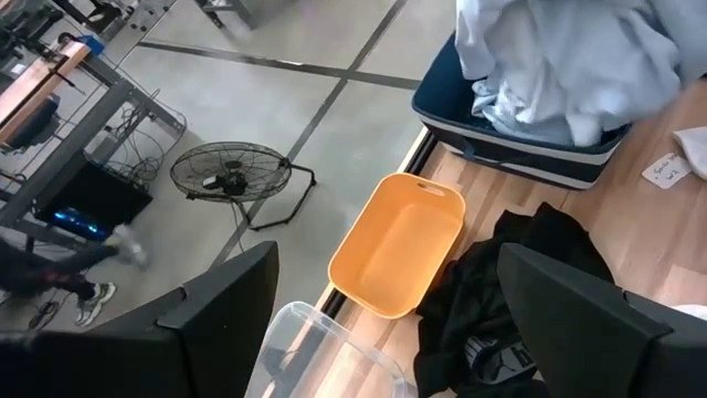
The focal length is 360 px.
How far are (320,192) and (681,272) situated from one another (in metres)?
1.58

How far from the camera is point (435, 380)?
0.44 m

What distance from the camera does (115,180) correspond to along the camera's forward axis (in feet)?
7.95

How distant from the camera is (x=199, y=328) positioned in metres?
0.06

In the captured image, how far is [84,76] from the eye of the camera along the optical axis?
8.999 ft

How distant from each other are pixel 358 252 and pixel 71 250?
292.5 cm

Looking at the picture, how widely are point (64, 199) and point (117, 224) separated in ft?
1.16

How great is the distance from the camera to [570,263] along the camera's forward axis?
17.10 inches

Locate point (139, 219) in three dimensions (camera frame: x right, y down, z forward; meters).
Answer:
(-1.531, 0.121, 2.512)

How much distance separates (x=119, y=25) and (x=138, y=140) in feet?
8.75

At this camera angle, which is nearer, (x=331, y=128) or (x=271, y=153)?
(x=271, y=153)

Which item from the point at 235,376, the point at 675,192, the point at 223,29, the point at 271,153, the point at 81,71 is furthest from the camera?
the point at 223,29

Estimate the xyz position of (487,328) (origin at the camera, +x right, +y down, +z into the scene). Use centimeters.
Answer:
(16.2, 15.6, 43.9)

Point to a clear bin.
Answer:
(320,359)

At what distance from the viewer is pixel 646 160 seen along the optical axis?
49.4cm

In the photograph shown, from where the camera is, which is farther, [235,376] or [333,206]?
[333,206]

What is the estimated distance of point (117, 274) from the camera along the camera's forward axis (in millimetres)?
2321

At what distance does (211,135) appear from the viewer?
2.64 m
